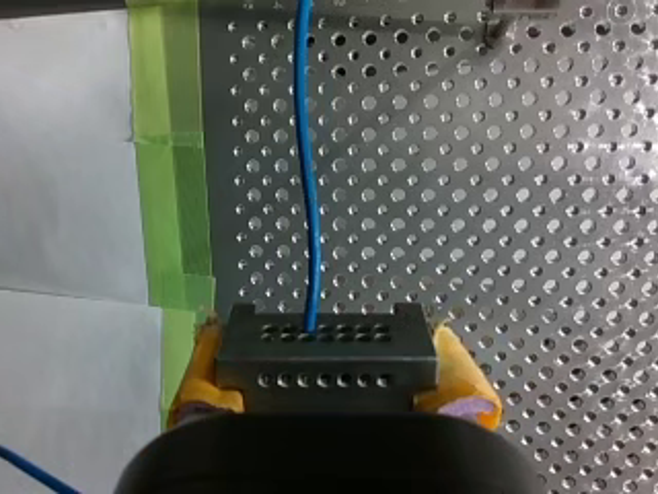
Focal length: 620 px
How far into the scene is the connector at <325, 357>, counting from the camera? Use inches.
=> 4.6 inches or so.
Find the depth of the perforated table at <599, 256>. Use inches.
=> Looks like 15.9 inches.
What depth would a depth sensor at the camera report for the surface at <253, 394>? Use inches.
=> It's 4.7 inches away.
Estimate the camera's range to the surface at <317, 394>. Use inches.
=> Looks like 4.7 inches.
